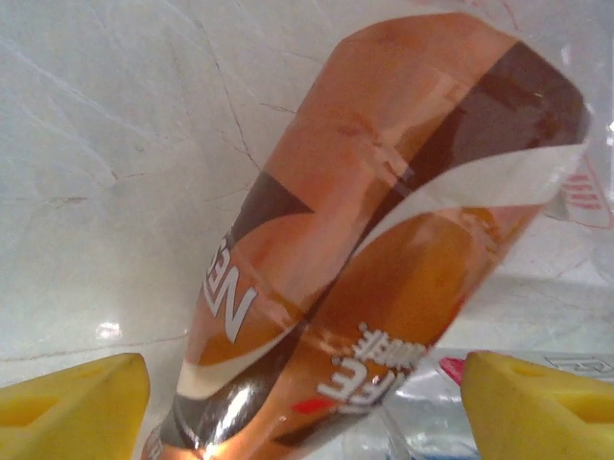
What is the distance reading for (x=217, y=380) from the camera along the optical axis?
0.267 ft

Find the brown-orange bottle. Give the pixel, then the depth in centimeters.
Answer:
(364, 240), 6.6 centimeters

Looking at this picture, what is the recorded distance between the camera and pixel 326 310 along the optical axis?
0.07 metres

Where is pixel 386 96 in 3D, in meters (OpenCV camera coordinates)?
(0.015, -0.023, 0.065)

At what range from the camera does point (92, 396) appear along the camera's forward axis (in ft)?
0.23

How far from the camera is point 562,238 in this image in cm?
14.6

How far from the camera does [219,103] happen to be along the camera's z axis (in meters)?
0.11

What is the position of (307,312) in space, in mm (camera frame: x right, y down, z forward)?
(1, 15, 70)

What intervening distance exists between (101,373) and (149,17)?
0.303 ft

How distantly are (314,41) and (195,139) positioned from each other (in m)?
0.05

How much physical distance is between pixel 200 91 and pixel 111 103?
2.5cm

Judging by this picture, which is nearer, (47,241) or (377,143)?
(377,143)

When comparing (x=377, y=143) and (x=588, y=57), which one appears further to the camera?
(x=588, y=57)

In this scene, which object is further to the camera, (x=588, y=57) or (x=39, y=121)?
(x=588, y=57)

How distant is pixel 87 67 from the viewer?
103mm

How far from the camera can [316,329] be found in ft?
0.23

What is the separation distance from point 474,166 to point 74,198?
10.6cm

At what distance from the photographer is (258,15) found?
0.11m
